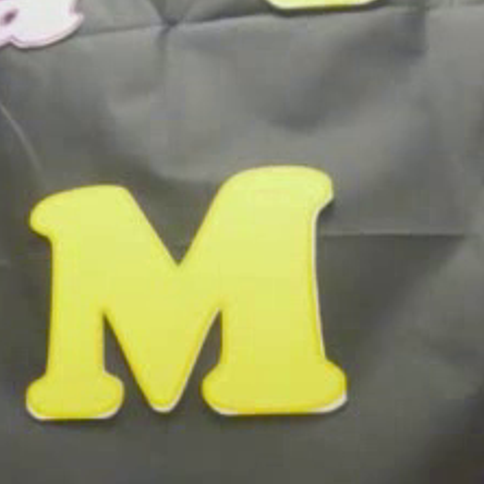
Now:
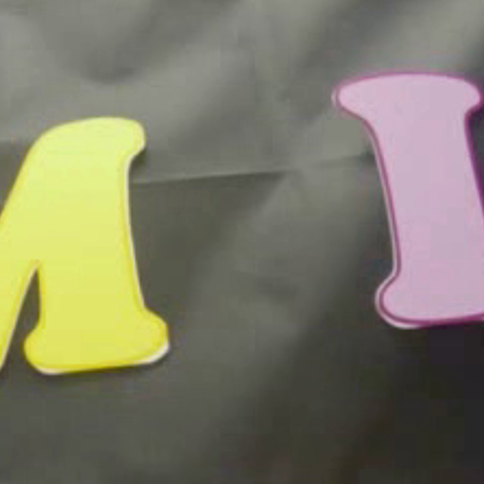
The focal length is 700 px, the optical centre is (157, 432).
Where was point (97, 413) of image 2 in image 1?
[269, 456]
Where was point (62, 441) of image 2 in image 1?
[232, 480]
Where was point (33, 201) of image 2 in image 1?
[220, 243]
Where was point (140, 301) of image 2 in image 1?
[321, 351]
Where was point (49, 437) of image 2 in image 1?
[219, 475]
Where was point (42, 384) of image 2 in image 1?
[217, 424]
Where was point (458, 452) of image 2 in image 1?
out of view
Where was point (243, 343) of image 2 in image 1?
[418, 399]
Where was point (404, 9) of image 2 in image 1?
out of view
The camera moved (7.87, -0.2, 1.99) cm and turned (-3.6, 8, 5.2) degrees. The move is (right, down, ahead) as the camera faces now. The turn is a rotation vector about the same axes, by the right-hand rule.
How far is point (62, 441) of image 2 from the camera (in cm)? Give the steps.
Same point in image 1: (232, 480)
Lens distortion: too large to triangulate
Depth by eye ≈ 70.2 cm
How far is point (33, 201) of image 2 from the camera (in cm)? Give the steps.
Same point in image 1: (220, 243)
Lens distortion: too large to triangulate
Depth by eye ≈ 73.0 cm
